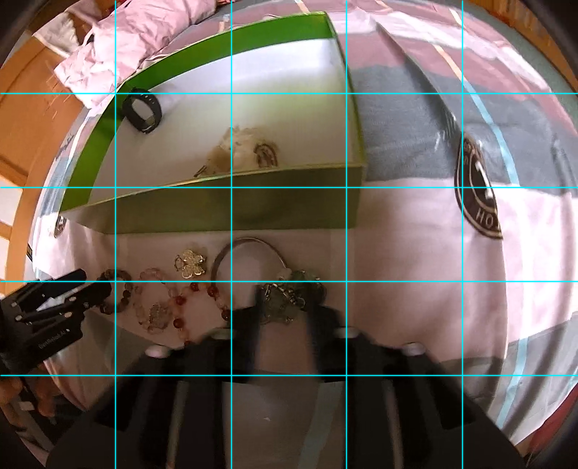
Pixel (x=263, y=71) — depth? That's 21.0cm.
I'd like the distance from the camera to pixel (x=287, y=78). It's roughly 20.3cm from the lens.
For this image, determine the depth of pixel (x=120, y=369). Around 14.9cm.
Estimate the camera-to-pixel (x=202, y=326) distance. Roughly 14.5cm.
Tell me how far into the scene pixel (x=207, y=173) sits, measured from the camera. About 16.1cm from the camera.
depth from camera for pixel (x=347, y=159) Its depth is about 15.6cm.
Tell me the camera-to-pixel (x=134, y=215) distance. Looks like 13.4cm.
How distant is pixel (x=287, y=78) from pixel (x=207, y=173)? About 14.8cm apart.
